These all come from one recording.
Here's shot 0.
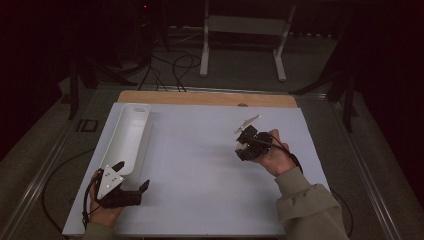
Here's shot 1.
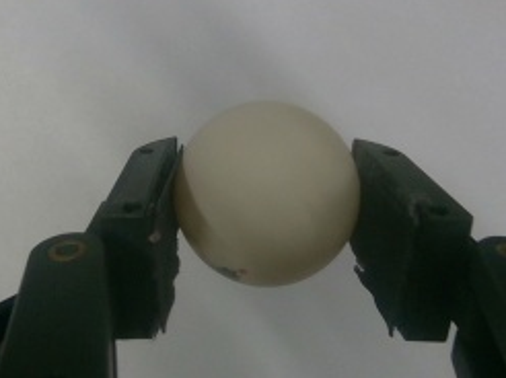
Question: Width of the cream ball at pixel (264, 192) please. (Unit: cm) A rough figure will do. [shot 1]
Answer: That'd be about 4 cm.

